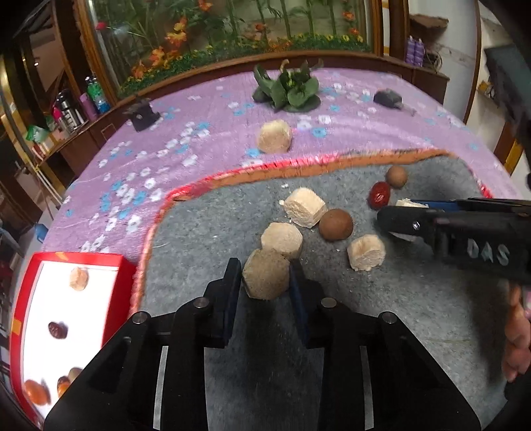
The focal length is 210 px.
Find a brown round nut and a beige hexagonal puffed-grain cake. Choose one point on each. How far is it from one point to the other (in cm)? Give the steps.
Brown round nut: pixel (336, 225), depth ≈ 13.4 cm
Beige hexagonal puffed-grain cake: pixel (282, 238), depth ≈ 13.6 cm
Offset in the image plane ≈ 3.8 cm
Depth offset = 13.6 - 13.4 = 0.2 cm
Total distance = √(offset in the image plane² + depth offset²) = √(3.8² + 0.2²) = 3.8 cm
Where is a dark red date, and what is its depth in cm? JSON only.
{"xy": [380, 192], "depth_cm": 15.0}
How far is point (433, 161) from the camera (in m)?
0.177
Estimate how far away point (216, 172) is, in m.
0.224
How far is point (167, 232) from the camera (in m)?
0.170
